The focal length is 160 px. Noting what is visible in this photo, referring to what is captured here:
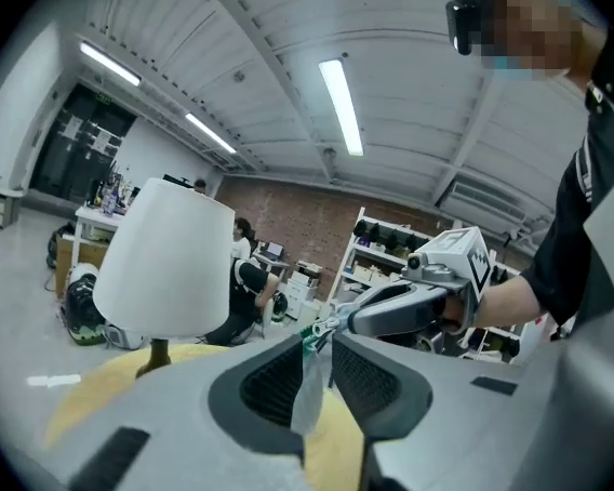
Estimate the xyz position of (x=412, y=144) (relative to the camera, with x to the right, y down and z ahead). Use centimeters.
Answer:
(143.5, -143.1, 182.6)

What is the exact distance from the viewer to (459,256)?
0.132 meters

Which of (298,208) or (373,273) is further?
(298,208)

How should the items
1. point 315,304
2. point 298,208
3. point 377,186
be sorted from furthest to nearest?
point 298,208 → point 377,186 → point 315,304

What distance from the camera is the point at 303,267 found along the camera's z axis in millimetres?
2852

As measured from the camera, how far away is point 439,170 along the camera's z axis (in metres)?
1.973

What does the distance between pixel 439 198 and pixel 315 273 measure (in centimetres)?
261.2

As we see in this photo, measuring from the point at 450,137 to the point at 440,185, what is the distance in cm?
82.0

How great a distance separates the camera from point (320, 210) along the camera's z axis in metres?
3.424

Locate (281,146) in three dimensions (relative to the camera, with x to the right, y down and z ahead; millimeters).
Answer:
(-540, -2061, 3129)

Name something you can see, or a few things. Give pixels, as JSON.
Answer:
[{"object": "pouch", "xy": [307, 392]}, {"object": "worktop", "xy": [83, 396]}]

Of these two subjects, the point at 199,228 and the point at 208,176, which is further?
the point at 208,176

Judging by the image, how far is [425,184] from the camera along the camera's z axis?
2.424 m

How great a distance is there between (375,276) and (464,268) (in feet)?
7.284

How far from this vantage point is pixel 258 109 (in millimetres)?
2220

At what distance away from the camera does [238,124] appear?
2.741 m

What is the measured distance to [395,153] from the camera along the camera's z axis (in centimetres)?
203.9

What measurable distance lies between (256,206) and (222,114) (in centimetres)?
225.2
